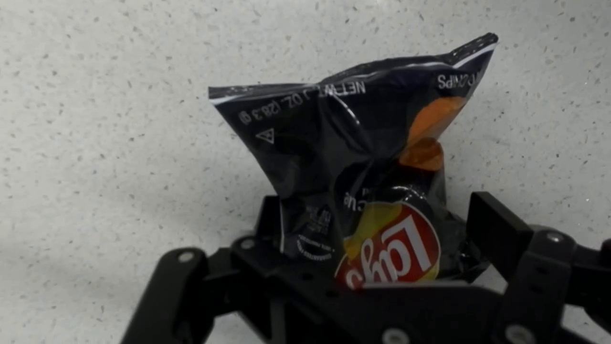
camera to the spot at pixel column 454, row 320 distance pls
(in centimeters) 8.1 centimetres
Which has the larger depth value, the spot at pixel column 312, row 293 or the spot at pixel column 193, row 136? the spot at pixel column 193, row 136
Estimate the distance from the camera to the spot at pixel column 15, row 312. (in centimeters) 22.2 centimetres
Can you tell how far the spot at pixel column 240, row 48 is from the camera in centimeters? 18.9 centimetres
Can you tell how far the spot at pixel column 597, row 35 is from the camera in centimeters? 19.4 centimetres
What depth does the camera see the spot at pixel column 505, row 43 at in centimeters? 19.4 centimetres
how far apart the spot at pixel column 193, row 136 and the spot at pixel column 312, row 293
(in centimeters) 14.2 centimetres
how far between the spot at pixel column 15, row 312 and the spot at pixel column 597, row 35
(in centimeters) 38.6 centimetres
